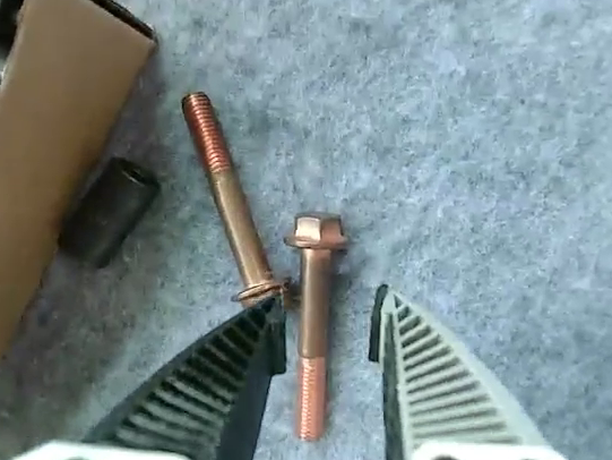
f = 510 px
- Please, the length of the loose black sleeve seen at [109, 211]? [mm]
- 36 millimeters
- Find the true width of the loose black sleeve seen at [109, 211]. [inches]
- 0.7 inches
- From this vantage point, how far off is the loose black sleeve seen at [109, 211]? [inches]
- 6.2 inches
